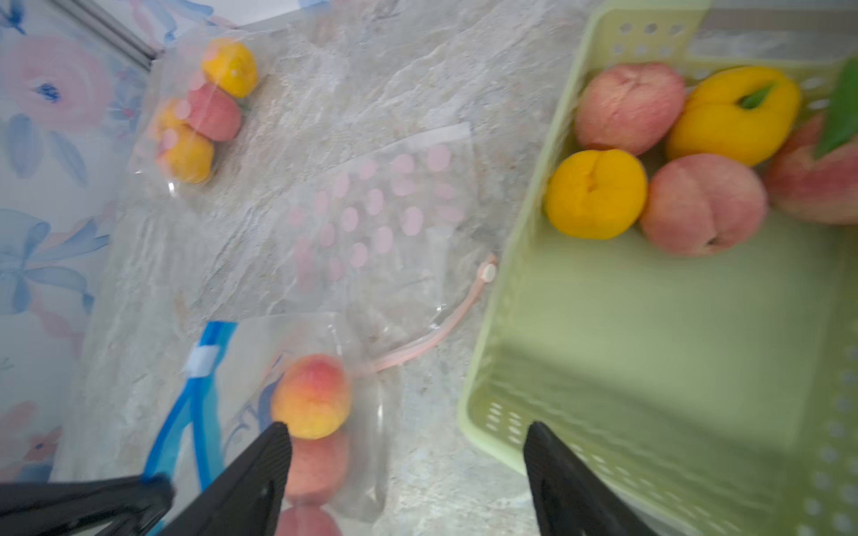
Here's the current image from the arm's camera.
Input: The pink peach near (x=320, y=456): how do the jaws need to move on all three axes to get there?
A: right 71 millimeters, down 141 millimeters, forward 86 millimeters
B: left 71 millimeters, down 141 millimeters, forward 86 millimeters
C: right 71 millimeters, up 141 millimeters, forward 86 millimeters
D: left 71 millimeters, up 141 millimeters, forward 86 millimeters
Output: B
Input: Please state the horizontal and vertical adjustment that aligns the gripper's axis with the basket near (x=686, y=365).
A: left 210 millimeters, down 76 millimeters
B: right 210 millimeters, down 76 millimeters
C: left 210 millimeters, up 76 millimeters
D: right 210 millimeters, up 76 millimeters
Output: B
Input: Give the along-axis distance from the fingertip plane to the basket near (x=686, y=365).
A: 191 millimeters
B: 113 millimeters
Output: B
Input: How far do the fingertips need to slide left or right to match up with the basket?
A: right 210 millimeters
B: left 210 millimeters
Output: A
